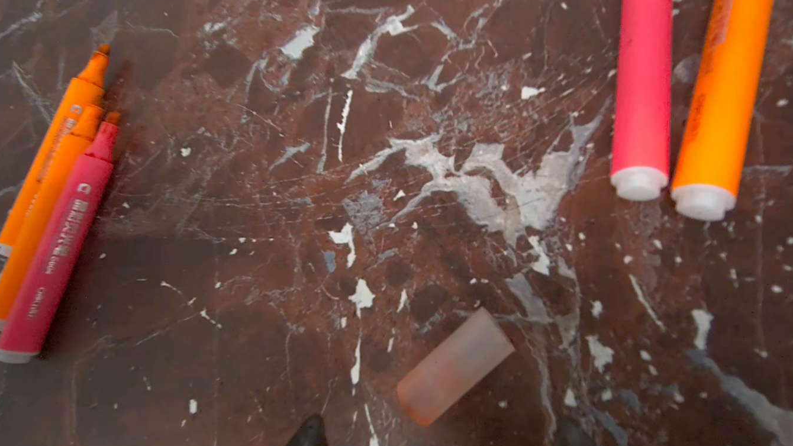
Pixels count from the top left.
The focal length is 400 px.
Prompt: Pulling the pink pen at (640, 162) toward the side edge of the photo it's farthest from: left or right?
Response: left

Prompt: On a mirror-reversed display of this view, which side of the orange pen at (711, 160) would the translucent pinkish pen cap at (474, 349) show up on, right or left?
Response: right

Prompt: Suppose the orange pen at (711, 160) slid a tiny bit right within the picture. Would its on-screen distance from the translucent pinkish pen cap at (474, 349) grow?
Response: yes

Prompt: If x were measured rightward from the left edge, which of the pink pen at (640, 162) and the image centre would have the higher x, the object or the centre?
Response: the object

